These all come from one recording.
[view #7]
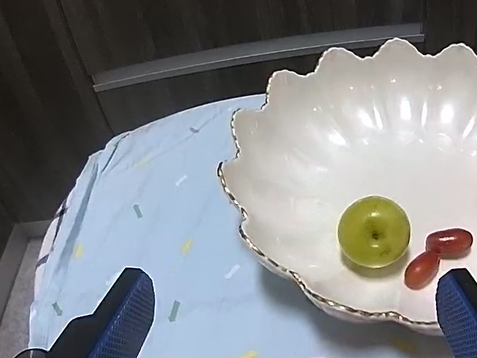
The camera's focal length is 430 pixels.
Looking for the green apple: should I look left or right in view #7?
Right
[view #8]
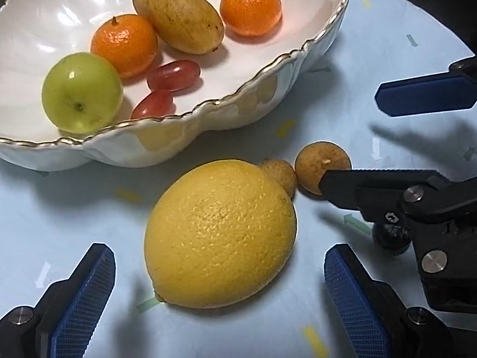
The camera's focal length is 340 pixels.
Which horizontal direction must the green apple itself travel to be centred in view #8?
Right
